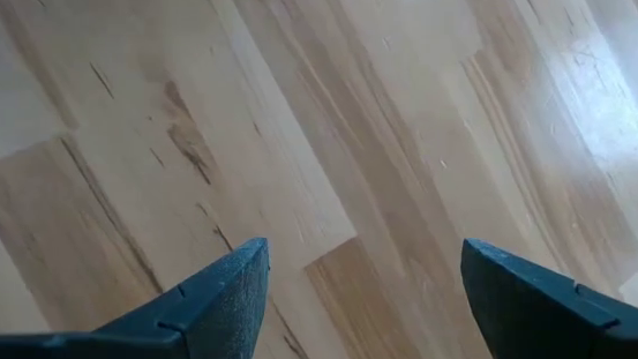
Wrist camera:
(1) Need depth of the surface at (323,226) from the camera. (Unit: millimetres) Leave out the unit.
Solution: 183
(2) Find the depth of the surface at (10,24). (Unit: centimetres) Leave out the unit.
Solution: 16.5
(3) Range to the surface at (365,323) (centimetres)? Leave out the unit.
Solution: 18.1
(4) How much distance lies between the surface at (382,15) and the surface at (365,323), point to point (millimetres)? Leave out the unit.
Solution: 165
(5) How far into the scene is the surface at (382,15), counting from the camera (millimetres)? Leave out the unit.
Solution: 209
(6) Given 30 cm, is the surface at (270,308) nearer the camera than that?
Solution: yep
